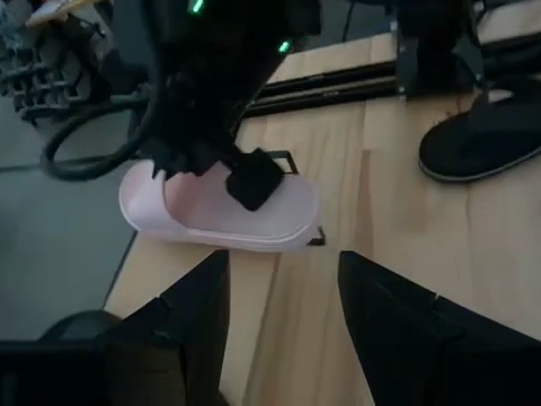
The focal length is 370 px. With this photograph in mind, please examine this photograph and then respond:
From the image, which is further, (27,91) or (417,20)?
(27,91)

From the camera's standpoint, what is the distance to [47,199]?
2.417 meters

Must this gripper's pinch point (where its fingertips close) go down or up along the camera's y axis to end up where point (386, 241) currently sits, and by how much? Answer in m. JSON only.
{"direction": "down", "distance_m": 0.032}

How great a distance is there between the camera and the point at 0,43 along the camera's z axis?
2498 millimetres

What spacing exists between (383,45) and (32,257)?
7.403 ft

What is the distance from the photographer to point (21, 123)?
10.830ft

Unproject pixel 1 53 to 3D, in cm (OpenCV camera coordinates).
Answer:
(-197.1, -109.5, 255.6)

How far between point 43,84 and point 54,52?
288 mm

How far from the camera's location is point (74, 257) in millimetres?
1984

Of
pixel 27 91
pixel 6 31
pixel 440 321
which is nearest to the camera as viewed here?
pixel 440 321

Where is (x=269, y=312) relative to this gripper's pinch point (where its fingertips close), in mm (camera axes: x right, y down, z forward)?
(-6, 128, 380)

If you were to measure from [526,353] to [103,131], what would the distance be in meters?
2.998

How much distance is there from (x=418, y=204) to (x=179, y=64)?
1.264 feet

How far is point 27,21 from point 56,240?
58.11 inches

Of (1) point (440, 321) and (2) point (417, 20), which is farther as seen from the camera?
(2) point (417, 20)

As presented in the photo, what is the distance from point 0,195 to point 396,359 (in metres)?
3.342

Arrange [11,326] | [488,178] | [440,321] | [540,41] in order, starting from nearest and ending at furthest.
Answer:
[440,321] < [488,178] < [540,41] < [11,326]

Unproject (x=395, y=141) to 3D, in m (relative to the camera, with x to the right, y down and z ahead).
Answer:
(0.194, -0.096, 0.582)

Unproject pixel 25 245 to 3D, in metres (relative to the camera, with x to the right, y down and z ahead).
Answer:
(-1.552, 0.268, 2.210)

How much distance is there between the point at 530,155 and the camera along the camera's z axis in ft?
1.568

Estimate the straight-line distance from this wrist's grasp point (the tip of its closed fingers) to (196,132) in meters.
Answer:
0.184

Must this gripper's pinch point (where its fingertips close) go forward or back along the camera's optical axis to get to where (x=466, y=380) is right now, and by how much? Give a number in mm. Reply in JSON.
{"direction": "back", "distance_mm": 55}

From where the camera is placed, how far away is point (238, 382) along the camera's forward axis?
0.451 metres

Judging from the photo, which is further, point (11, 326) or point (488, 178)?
point (11, 326)

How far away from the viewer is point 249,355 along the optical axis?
1.528 feet

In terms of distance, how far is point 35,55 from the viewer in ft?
8.290

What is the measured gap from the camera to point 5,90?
2883 millimetres
